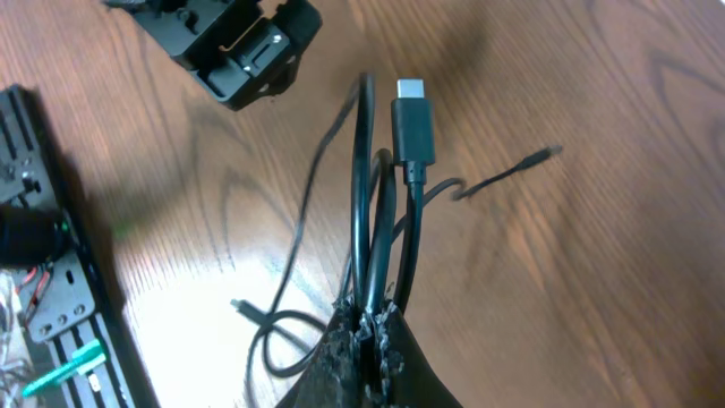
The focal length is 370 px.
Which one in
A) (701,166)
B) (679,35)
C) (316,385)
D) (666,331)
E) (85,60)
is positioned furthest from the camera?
(85,60)

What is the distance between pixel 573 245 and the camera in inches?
14.08

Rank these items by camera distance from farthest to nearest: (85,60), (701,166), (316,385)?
(85,60) > (701,166) > (316,385)

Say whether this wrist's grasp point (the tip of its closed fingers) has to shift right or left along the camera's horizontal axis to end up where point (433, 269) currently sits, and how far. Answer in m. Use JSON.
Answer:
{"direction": "right", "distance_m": 0.074}

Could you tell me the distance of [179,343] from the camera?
371 millimetres

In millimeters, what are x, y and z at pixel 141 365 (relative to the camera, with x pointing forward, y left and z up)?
(369, 221, -166)

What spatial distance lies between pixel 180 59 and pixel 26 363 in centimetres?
38.9

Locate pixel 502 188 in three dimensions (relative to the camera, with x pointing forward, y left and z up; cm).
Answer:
(37.7, -14.7, 1.4)

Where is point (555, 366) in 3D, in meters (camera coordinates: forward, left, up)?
(0.336, -0.181, -0.151)

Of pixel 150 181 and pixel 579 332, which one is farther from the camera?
pixel 150 181

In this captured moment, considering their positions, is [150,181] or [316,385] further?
[150,181]

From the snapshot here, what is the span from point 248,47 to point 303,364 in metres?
0.293

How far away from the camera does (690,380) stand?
0.324m

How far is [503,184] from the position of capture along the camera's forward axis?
0.377 metres

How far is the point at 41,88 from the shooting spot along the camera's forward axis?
17.92 inches

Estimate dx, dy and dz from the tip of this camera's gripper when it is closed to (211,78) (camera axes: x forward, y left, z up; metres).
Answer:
(0.087, 0.073, 0.096)

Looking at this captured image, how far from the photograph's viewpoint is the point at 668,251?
1.144ft

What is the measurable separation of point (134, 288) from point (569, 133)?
488 mm

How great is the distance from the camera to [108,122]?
1.430 feet

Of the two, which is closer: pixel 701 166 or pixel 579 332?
pixel 579 332

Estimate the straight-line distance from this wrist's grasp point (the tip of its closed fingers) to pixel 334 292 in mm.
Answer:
281

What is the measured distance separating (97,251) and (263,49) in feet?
1.152

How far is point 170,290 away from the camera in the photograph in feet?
1.261

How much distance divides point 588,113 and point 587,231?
12.7cm

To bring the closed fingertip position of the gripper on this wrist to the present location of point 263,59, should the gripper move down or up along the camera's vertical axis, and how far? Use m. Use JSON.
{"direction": "up", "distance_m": 0.105}

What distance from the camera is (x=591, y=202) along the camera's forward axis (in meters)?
0.365

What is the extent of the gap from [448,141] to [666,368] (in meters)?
0.289
